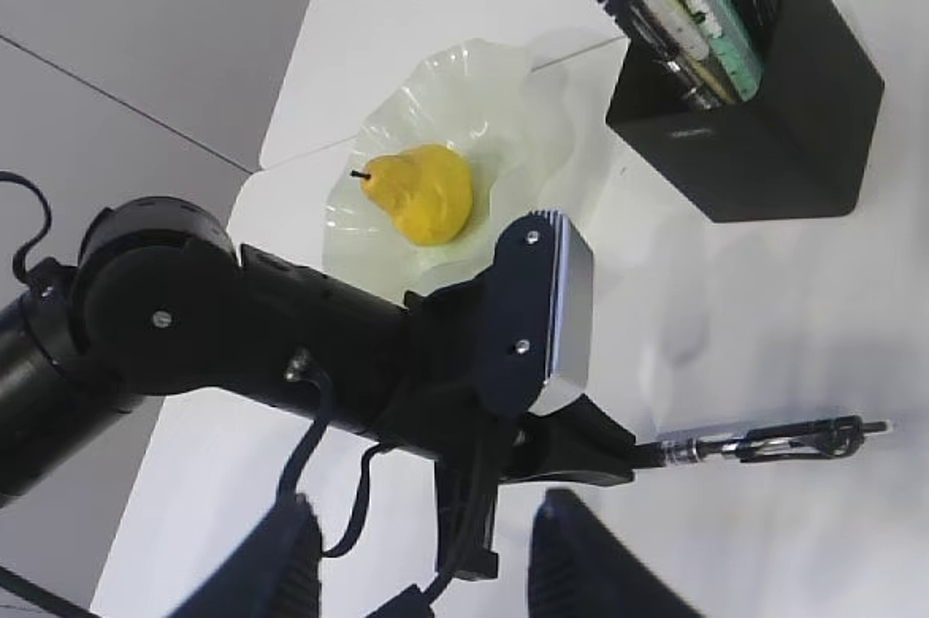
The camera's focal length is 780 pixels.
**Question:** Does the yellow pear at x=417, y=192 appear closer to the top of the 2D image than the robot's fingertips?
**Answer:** Yes.

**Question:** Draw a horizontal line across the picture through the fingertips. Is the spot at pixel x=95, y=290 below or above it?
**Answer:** The spot at pixel x=95, y=290 appears above the fingertips in the picture.

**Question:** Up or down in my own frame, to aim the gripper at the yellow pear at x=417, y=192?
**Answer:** In the gripper's frame, the vertical direction toward the yellow pear at x=417, y=192 is down.

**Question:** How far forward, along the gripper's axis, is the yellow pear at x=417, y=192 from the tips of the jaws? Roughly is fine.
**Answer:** The approach depth from the fingertips to the yellow pear at x=417, y=192 is about 45 cm.

